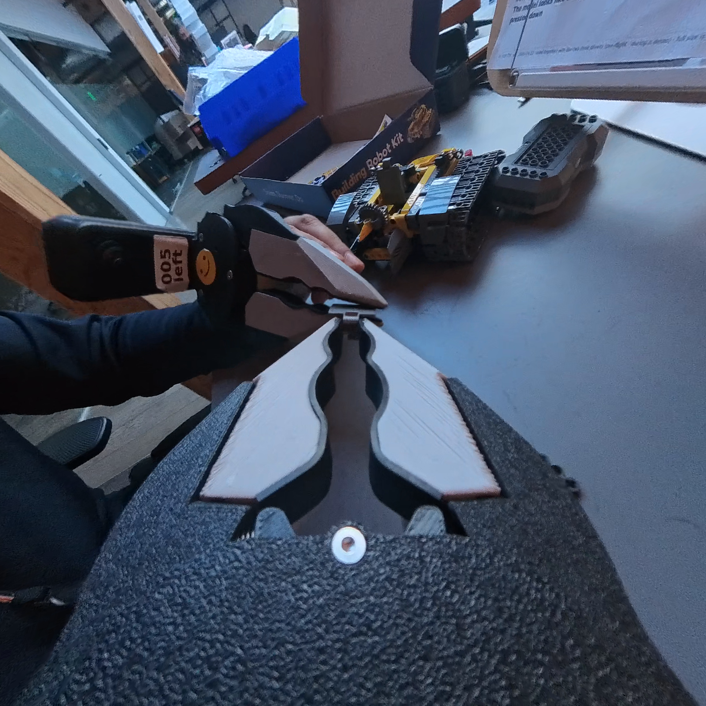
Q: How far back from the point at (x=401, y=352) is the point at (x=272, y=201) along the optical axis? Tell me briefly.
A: Approximately 47.1 centimetres.
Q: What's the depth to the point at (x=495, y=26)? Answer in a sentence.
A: It's 31.3 centimetres away.
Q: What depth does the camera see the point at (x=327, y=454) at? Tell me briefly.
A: 8.1 centimetres or so.
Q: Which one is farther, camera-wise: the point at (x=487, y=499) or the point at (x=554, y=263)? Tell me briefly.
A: Farther: the point at (x=554, y=263)
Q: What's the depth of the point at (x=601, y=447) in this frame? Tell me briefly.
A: Around 16.0 centimetres.
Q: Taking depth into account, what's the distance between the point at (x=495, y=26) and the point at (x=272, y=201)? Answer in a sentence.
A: The distance is about 40.9 centimetres.
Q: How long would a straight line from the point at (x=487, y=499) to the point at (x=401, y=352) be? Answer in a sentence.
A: The distance is about 5.7 centimetres.
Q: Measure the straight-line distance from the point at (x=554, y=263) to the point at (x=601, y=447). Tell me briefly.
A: About 14.7 centimetres apart.
